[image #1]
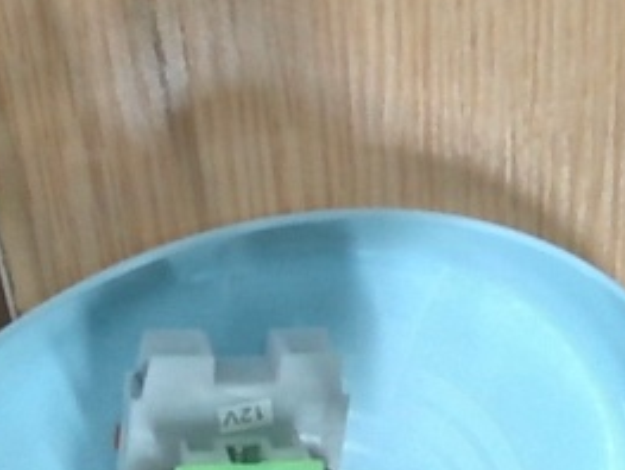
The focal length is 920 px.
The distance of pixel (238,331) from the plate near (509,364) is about 6 cm.
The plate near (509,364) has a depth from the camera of 18 cm.
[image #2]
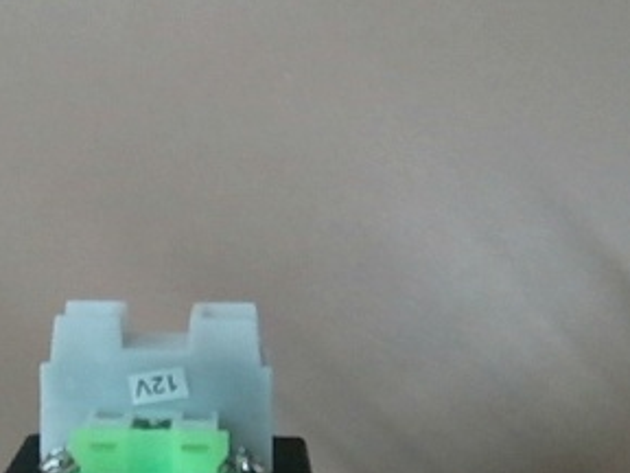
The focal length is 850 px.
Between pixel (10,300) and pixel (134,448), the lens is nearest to pixel (134,448).
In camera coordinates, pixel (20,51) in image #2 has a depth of 36 cm.
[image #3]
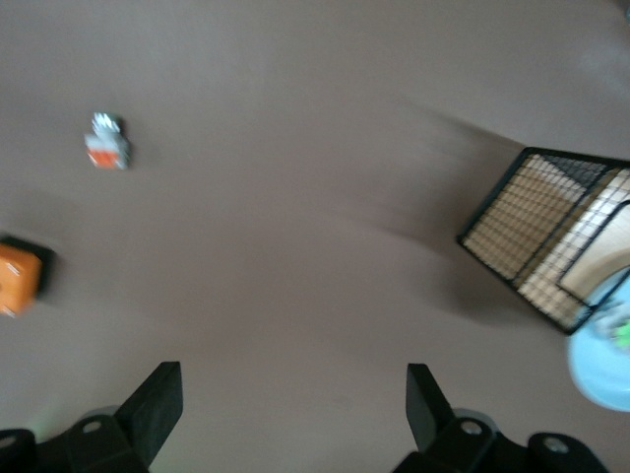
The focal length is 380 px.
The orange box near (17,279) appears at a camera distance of 49 cm.
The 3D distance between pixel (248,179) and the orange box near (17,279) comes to 32 cm.
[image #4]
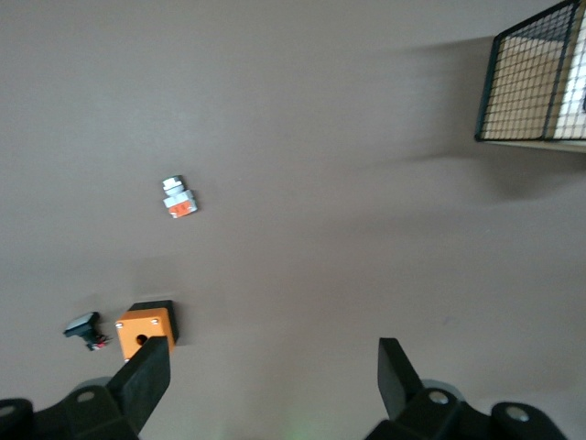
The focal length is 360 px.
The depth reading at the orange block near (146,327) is 56 cm.
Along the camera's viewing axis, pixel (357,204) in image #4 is 59 cm out.
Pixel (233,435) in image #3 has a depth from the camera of 65 cm.
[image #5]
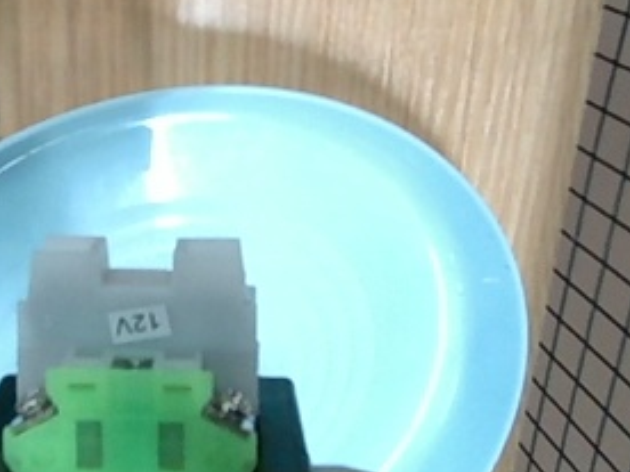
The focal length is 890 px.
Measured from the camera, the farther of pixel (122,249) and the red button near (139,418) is pixel (122,249).
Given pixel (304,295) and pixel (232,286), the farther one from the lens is pixel (304,295).
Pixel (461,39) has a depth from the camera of 22 cm.
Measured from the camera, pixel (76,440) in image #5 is 13 cm away.
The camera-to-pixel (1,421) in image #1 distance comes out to 15 cm.
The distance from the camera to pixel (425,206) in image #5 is 23 cm.
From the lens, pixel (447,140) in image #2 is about 41 cm away.
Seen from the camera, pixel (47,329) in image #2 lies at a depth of 40 cm.
